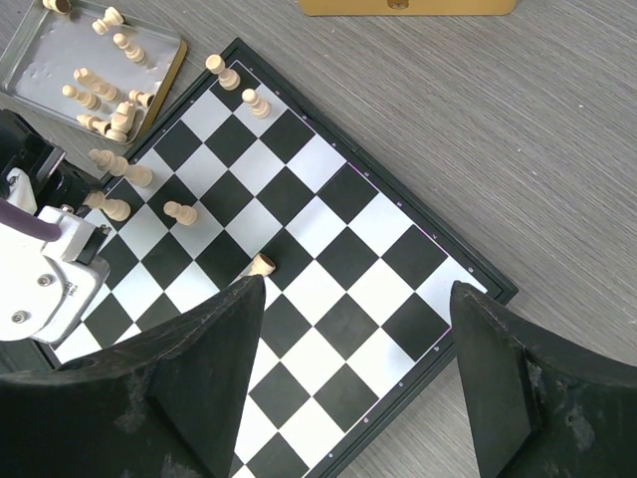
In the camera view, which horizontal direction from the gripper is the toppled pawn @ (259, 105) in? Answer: Left
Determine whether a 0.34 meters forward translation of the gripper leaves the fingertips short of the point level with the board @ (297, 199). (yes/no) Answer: No
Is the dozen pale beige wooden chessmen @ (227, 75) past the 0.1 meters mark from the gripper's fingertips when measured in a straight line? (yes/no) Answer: Yes
